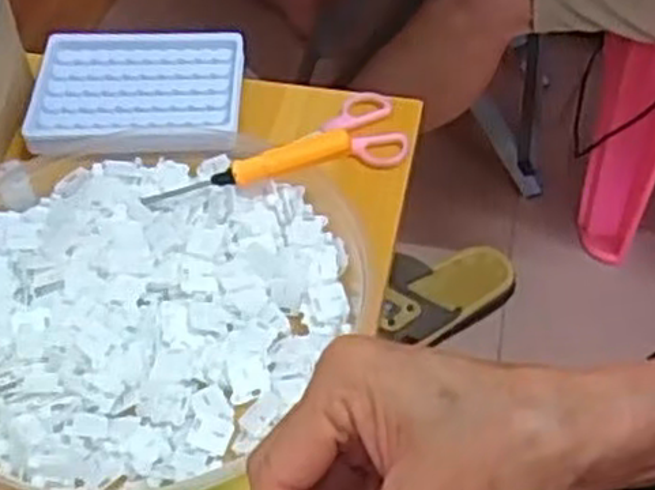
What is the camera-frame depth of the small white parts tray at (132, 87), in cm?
61.0
